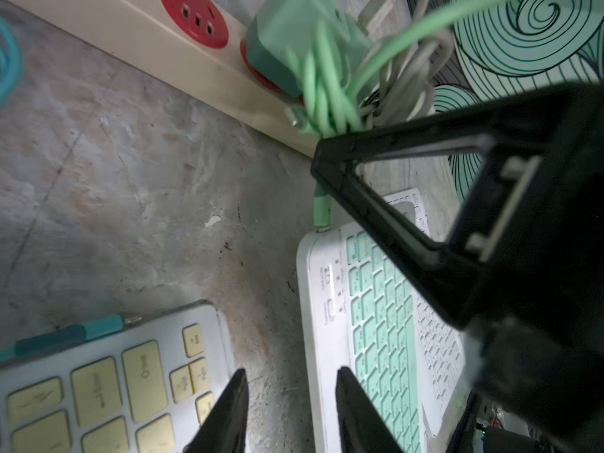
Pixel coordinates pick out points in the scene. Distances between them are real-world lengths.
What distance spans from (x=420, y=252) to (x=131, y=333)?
0.420ft

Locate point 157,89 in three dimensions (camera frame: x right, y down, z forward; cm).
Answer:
(-8.5, -7.5, 14.7)

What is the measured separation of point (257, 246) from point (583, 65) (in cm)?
63.5

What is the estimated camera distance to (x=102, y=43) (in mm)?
125

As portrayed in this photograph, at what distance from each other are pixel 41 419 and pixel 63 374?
14 millimetres

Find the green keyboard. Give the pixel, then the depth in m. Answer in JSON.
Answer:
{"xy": [378, 321], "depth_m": 0.174}

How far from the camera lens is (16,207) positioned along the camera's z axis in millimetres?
97

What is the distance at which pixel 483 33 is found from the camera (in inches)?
20.83

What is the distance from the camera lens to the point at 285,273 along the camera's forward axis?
0.182m

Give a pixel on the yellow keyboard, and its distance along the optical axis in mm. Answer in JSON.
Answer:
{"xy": [93, 392], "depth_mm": 98}

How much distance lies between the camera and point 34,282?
9.7 centimetres

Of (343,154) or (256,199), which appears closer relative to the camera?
(343,154)

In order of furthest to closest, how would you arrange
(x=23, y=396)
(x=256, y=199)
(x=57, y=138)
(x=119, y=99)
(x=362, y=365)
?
(x=256, y=199), (x=362, y=365), (x=119, y=99), (x=57, y=138), (x=23, y=396)

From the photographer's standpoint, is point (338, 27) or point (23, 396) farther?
point (338, 27)

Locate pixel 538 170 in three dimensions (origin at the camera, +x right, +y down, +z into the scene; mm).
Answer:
(60, -13, 68)

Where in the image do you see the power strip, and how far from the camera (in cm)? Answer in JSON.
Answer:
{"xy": [218, 74], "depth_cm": 14.6}

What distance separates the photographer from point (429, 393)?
0.281m

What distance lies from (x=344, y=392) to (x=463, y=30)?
71.5cm

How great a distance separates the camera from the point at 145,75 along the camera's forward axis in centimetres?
14.4

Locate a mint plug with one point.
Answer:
(323, 211)

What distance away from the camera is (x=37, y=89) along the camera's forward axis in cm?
10.9
